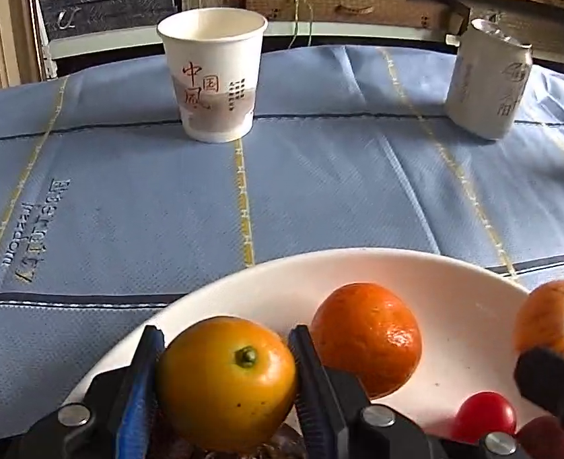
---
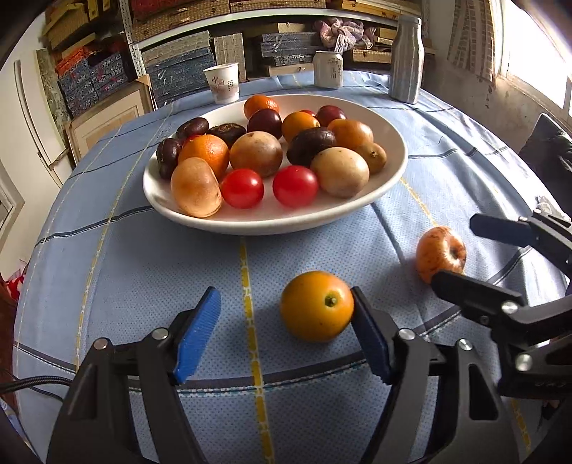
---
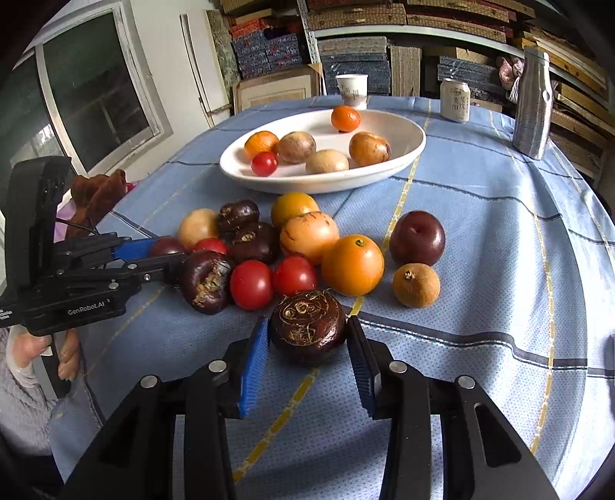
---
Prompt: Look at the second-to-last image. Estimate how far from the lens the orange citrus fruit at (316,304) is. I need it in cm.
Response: Its depth is about 9.2 centimeters.

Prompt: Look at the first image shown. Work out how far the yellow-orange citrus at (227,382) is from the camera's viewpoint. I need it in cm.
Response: Around 8.9 centimeters.

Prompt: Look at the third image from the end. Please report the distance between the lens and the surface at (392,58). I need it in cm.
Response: Its depth is about 39.2 centimeters.

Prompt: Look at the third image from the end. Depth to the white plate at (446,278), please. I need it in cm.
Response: That's 17.7 centimeters.

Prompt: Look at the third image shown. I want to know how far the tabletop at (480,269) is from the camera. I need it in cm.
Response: The depth is 14.1 centimeters.

